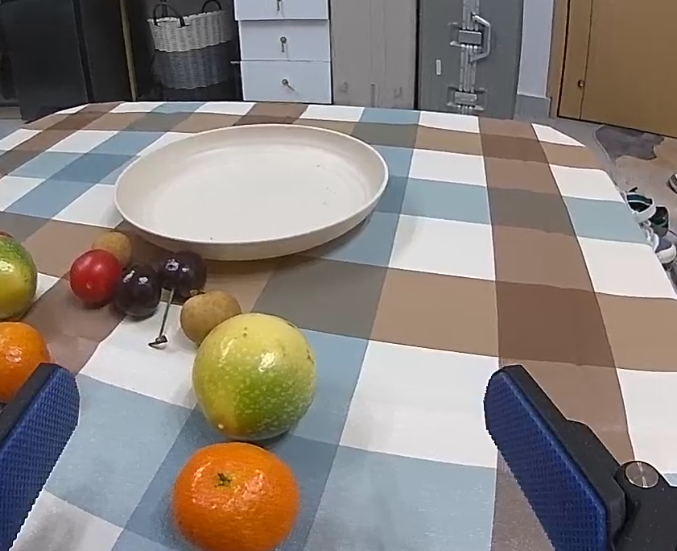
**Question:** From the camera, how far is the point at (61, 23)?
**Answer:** Roughly 1.64 metres.

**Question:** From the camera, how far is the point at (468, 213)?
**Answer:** Roughly 0.35 metres.

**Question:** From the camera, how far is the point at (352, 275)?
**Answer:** Roughly 0.29 metres.

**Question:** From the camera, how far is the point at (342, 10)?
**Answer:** Roughly 1.47 metres.

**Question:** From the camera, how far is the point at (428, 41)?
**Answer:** Roughly 1.47 metres.

